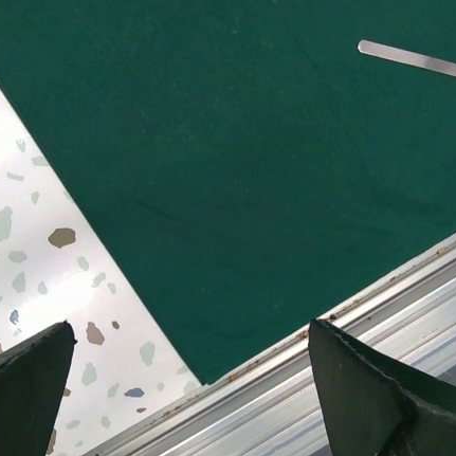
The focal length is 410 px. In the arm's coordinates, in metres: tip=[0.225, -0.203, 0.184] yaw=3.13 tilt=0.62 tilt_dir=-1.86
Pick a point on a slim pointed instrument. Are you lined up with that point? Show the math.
Slim pointed instrument: at (370, 48)
Spot straight below the gripper: (155, 233)
Offset right in the image: about 0.162 m
Offset up in the image: about 0.138 m
Image right, in the arm's axes = (cos(yaw), sin(yaw)) = (cos(3.13), sin(3.13)) = (-1.000, 0.012)
Image up, in the arm's axes = (-sin(yaw), cos(yaw)) = (-0.012, -1.000)
Move = offset right * image right + offset up * image up = 0.162 * (-1.000, 0.012) + 0.138 * (-0.012, -1.000) = (-0.164, -0.136) m
Goal = tip + move = (0.225, -0.203) + (-0.164, -0.136) = (0.061, -0.339) m
Length of the move = sqrt((-0.164)^2 + (-0.136)^2) = 0.213 m
Lined up (within 0.02 m)? 0.213 >= 0.02, so no
